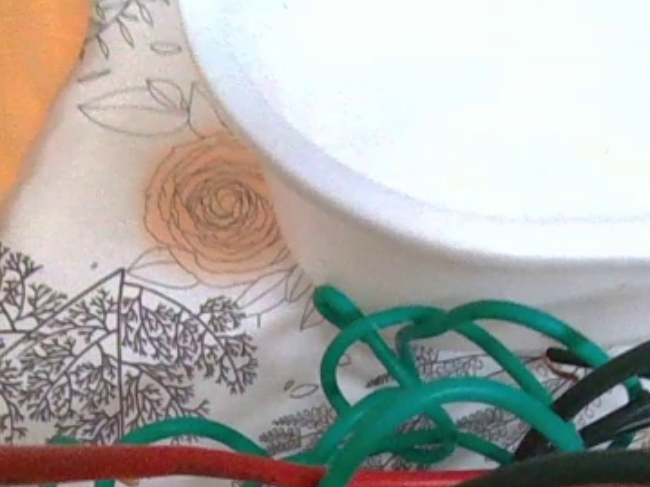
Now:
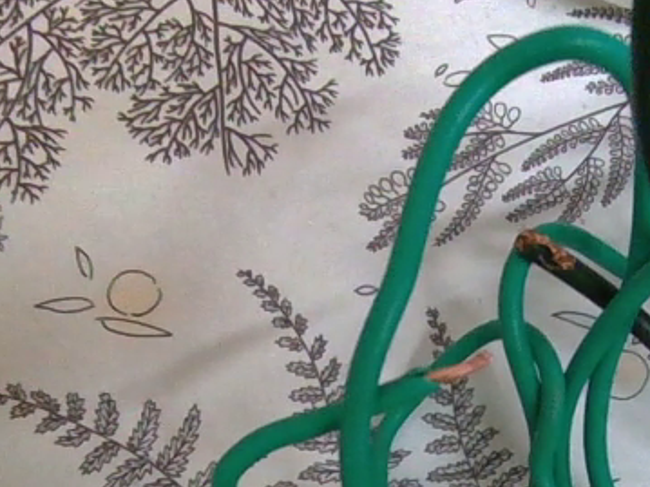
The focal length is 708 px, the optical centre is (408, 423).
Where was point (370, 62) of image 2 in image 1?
[234, 383]
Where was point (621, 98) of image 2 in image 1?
hidden
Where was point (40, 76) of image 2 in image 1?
out of view
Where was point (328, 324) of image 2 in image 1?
out of view
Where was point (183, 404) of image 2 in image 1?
out of view
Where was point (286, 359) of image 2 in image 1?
out of view
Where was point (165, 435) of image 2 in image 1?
out of view
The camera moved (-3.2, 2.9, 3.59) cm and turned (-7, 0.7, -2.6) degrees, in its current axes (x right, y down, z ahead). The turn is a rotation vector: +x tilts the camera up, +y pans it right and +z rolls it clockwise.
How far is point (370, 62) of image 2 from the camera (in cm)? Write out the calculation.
Match in image 1: (234, 383)
Lens distortion: small
Corrected for the turn = (234, 383) rotated by (7, -0.7, 2.6) degrees = (226, 287)
Parallax in y = 287 - 62 = 225 px
Pixels from centre = 287 - 423 = -136 px
Depth = (focal length * move down - pixels from centre * move ahead) / parallax = (708 * 2.9 - (-136) * 3.59) / 225 = (2053.2 - (-488.24)) / 225 = 2541.44 / 225 = 11.3 cm
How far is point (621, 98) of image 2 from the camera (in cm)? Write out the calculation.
Match in image 1: hidden, so can't triangulate
Estimated depth: about 11.5 cm
